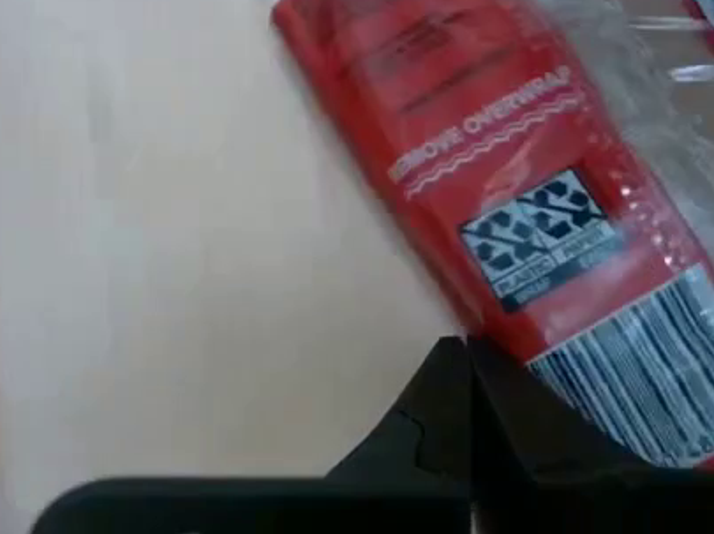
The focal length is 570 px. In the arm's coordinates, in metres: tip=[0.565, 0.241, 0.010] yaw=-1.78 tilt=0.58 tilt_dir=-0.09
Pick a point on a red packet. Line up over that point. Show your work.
Red packet: pixel (540, 263)
Spot straight below the gripper: (458, 363)
Gap right in the image ≈ 0.016 m
Gap up in the image ≈ 0.018 m
Image right, in the arm's axes = (cos(yaw), sin(yaw)) = (cos(-1.78), sin(-1.78)) = (-0.208, -0.978)
Image up, in the arm's axes = (-sin(yaw), cos(yaw)) = (0.978, -0.208)
Move = gap right × image right + gap up × image up = 0.016 × (-0.208, -0.978) + 0.018 × (0.978, -0.208) = (0.014, -0.019) m
Target = tip + move = (0.565, 0.241) + (0.014, -0.019) = (0.579, 0.222) m
Distance to move = √(0.014² + (-0.019)²) = 0.024 m
Already lined up (within 0.02 m)? 0.024 ≥ 0.02, so no
